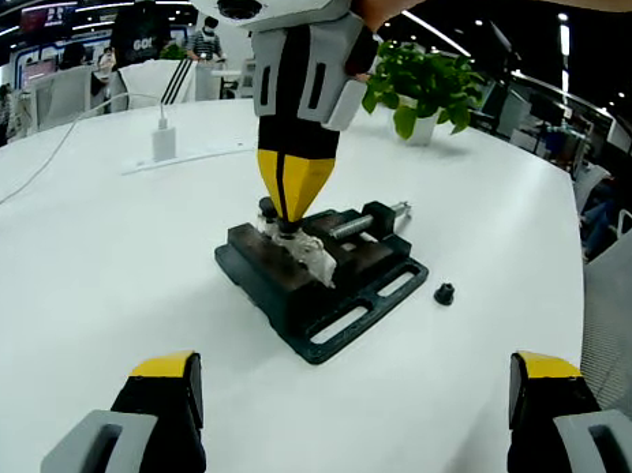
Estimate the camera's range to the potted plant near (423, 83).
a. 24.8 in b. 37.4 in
a.
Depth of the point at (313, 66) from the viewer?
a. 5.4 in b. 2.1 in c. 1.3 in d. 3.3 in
a.
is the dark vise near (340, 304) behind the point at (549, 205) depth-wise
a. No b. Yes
a.
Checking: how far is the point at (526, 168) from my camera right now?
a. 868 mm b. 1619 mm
a.
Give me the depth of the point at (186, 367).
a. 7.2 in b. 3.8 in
b.
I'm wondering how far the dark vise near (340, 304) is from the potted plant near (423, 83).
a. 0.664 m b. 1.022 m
a.
